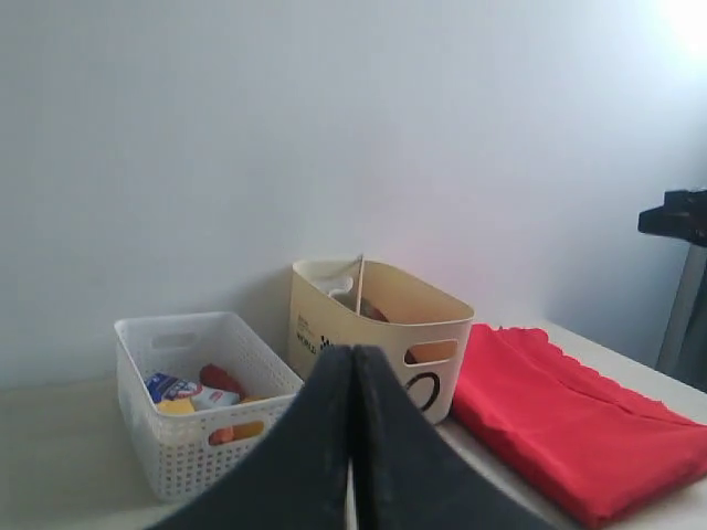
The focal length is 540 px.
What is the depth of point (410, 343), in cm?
58.5
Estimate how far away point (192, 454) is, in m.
0.471
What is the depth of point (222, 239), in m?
0.678
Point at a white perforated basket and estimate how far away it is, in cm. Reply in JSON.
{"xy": [189, 453], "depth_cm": 46.8}
